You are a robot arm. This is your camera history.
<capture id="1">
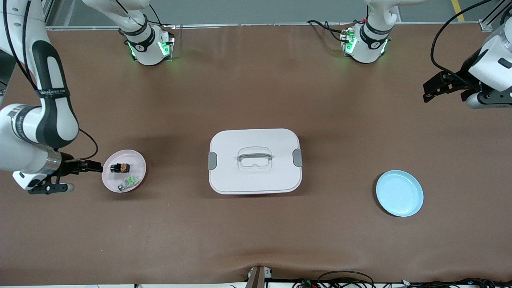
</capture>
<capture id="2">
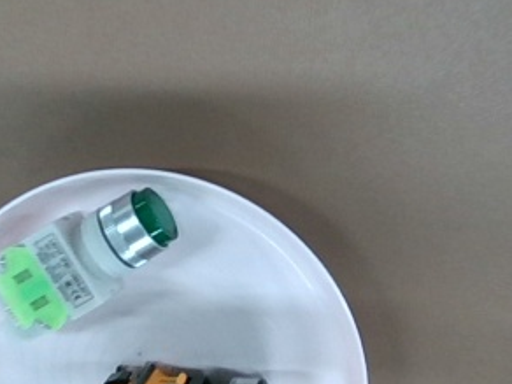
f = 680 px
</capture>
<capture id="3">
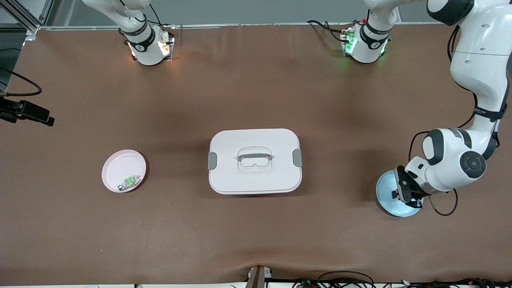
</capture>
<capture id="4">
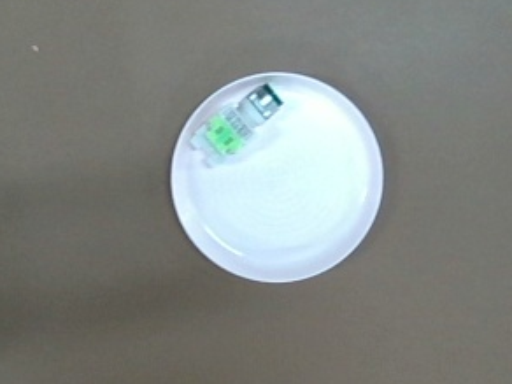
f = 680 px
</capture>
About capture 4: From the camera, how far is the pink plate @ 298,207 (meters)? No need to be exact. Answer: Approximately 0.61 metres.
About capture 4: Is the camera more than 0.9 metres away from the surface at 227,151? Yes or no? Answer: No
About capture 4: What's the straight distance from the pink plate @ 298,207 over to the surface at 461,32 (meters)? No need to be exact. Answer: I'd say 0.21 metres.
